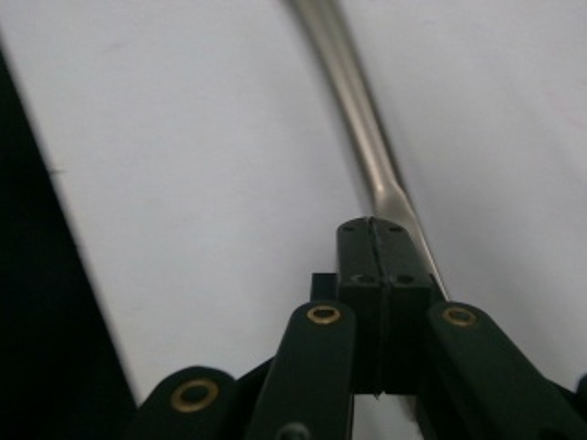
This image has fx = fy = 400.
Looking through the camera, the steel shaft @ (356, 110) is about 124 millimetres away.
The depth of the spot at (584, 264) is 105 millimetres.
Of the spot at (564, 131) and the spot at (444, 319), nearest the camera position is the spot at (444, 319).
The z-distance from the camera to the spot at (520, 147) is 117 millimetres.
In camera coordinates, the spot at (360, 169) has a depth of 116 millimetres.
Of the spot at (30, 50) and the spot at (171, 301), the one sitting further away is the spot at (30, 50).
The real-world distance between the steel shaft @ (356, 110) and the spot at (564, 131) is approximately 65 millimetres.
